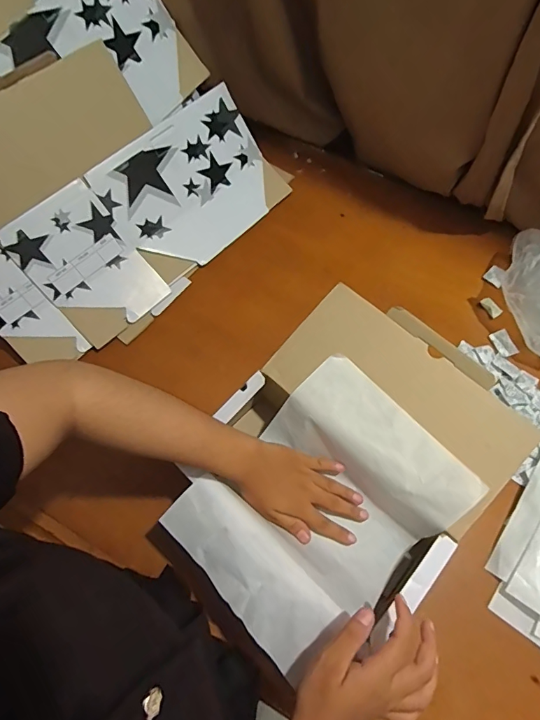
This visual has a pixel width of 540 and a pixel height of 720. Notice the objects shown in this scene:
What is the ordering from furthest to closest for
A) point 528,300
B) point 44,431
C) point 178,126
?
point 178,126
point 528,300
point 44,431

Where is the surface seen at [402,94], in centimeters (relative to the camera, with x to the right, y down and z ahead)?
(19.2, -38.4, 63.3)

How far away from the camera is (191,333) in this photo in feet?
2.143

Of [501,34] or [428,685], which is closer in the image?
[428,685]

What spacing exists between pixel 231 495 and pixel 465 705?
1.097ft

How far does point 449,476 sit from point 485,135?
1.506ft

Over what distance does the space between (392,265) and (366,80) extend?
272mm

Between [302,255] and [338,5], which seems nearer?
[338,5]

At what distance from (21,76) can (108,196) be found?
16.2 centimetres

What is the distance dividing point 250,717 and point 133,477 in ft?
0.990

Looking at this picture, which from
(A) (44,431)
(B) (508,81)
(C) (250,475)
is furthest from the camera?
(B) (508,81)

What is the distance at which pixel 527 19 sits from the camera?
463mm

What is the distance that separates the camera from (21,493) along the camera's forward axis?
0.547 m

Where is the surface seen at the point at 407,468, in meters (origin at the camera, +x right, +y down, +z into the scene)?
(0.145, 0.114, 0.463)

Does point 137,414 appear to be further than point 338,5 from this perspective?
No

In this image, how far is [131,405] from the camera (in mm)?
374

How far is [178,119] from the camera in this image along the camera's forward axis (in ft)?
2.193

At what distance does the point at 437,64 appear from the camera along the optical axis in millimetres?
558

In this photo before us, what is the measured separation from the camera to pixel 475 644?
0.495 metres

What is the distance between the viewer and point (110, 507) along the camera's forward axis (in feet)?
1.824

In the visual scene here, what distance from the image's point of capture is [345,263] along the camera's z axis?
27.53 inches

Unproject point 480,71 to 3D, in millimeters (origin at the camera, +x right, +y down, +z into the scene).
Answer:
(255, -349, 530)

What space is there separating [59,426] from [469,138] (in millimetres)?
633
